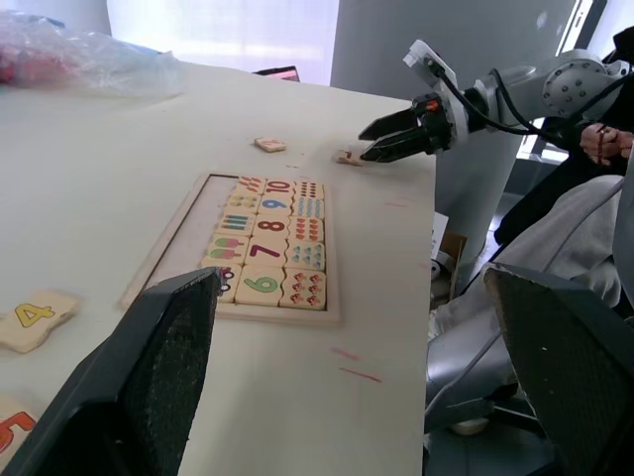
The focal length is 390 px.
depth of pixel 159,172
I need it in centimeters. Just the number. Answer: 37.5
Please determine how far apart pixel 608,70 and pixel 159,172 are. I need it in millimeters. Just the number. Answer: 440
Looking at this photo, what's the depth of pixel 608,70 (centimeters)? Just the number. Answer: 36.6
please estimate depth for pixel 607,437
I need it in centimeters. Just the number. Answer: 6.2
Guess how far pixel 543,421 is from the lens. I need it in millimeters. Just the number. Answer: 79
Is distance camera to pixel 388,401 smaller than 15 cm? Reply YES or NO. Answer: NO
